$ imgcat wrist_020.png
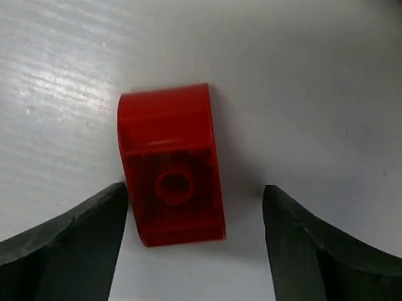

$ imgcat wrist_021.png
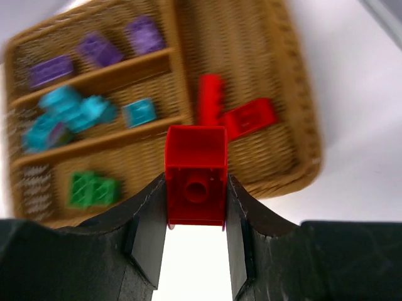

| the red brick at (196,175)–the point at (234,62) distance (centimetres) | 23.0 |
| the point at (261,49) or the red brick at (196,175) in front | red brick at (196,175) |
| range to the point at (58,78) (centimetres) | 36.8 |
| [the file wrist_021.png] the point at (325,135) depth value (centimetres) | 28.7 |
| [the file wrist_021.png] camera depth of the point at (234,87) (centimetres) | 31.6 |
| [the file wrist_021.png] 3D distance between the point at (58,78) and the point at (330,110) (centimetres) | 38.2 |
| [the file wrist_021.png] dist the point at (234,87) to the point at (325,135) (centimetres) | 12.4 |
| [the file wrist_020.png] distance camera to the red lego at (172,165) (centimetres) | 12.4 |
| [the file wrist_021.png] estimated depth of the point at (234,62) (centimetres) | 31.8 |
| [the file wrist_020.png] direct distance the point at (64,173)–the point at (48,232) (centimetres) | 5.7 |
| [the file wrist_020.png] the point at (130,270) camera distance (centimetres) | 16.5 |
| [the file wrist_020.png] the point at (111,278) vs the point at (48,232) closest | point at (48,232) |
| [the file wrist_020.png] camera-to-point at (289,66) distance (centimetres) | 13.1 |
